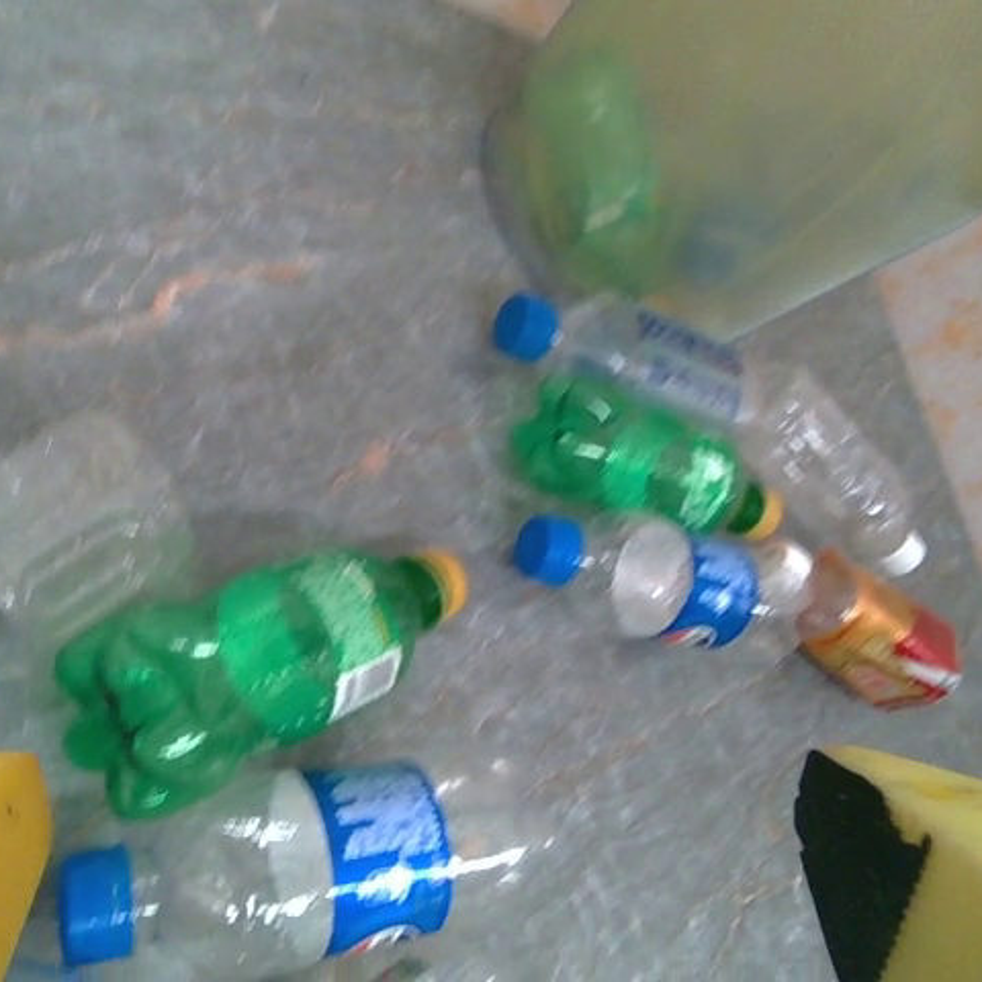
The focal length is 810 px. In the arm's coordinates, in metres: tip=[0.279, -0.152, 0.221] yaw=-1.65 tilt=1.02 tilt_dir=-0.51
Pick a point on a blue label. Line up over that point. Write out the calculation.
Blue label: pixel (385, 827)
Spot straight below the gripper: (77, 838)
Offset right in the picture ≈ 0.084 m
Offset up in the picture ≈ 0.003 m
Picture right, in the arm's axes = (cos(yaw), sin(yaw)) = (cos(-1.65), sin(-1.65)) = (-0.079, -0.997)
Picture up, in the arm's axes = (-sin(yaw), cos(yaw)) = (0.997, -0.079)
Move = offset right × picture right + offset up × picture up = 0.084 × (-0.079, -0.997) + 0.003 × (0.997, -0.079) = (-0.004, -0.084) m
Target = tip + move = (0.279, -0.152) + (-0.004, -0.084) = (0.275, -0.236) m
Length of the move = √((-0.004)² + (-0.084)²) = 0.084 m
Lined up before moving (within 0.02 m)? 0.084 ≥ 0.02, so no
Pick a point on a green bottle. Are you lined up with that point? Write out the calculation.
Green bottle: pixel (226, 676)
Spot straight below the gripper: (77, 838)
Offset right in the picture ≈ 0.027 m
Offset up in the picture ≈ 0.043 m
Picture right, in the arm's axes = (cos(yaw), sin(yaw)) = (cos(-1.65), sin(-1.65)) = (-0.079, -0.997)
Picture up, in the arm's axes = (-sin(yaw), cos(yaw)) = (0.997, -0.079)
Move = offset right × picture right + offset up × picture up = 0.027 × (-0.079, -0.997) + 0.043 × (0.997, -0.079) = (0.041, -0.030) m
Target = tip + move = (0.279, -0.152) + (0.041, -0.030) = (0.320, -0.182) m
Length of the move = √(0.041² + (-0.030)²) = 0.051 m
Lined up (within 0.02 m)? 0.051 ≥ 0.02, so no
